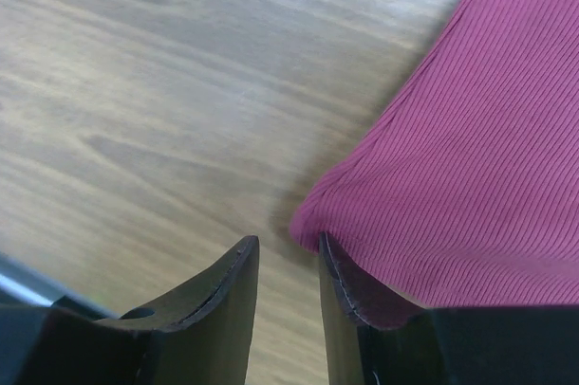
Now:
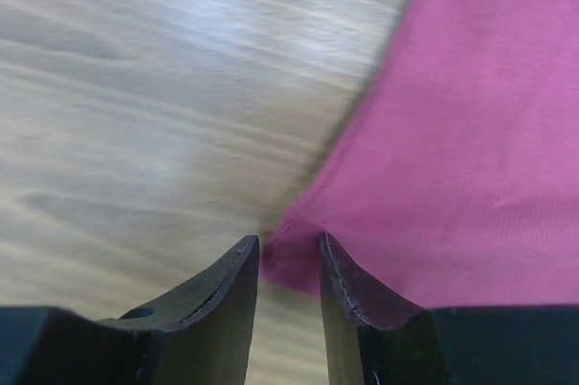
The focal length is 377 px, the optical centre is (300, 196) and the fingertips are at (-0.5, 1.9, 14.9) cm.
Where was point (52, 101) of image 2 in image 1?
[107, 47]
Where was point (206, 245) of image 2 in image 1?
[245, 202]
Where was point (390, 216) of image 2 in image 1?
[437, 197]
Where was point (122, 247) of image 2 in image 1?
[168, 195]
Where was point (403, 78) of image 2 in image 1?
[472, 37]
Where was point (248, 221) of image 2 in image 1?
[285, 183]
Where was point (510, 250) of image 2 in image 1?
[577, 254]
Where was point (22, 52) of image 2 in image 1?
out of view
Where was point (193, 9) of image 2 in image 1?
out of view
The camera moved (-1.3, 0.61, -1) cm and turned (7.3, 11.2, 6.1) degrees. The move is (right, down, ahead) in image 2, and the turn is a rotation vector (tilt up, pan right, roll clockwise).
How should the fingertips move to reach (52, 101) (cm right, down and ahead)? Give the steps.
Match in image 1: (107, 47)
Lens distortion: small
Corrected for the turn = (107, 47) rotated by (-7.3, -11.2, -6.1) degrees = (-1, 111)
Shift in x = -1 - 52 = -53 px
Pixels from centre = -1 - 300 = -301 px
Depth = (focal length × move right - pixels from centre × move ahead) / shift = (377 × (-1.3) - (-301) × (-1)) / (-53) = (-490.1 - 301) / (-53) = -791.1 / (-53) = 14.9 cm
Right of the camera ≈ -10.0 cm
Down from the camera ≈ -3.8 cm
Offset = (right, down, depth) - fingertips = (-10.0, -3.8, 14.9) - (-0.5, 1.9, 14.9) = (-9.5, -5.7, 0.0) cm
Between the fingers? no
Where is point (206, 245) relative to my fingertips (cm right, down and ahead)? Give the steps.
Match in image 1: (245, 202)
Lens distortion: small
Corrected for the turn = (245, 202) rotated by (-7.3, -11.2, -6.1) degrees = (169, 262)
Shift in x = 169 - 206 = -37 px
Pixels from centre = 169 - 300 = -131 px
Depth = (focal length × move right - pixels from centre × move ahead) / shift = (377 × (-1.3) - (-131) × (-1)) / (-37) = (-490.1 - 131) / (-37) = -621.1 / (-37) = 16.8 cm
Right of the camera = (x - centre x) × depth / focal length = (206 - 300) × 16.8 / 377 = -4.2 cm
Down from the camera = (y - centre y) × depth / focal length = (245 - 196) × 16.8 / 377 = 2.2 cm
Offset = (right, down, depth) - fingertips = (-4.2, 2.2, 16.8) - (-0.5, 1.9, 14.9) = (-3.7, 0.3, 1.9) cm
Between the fingers? maybe
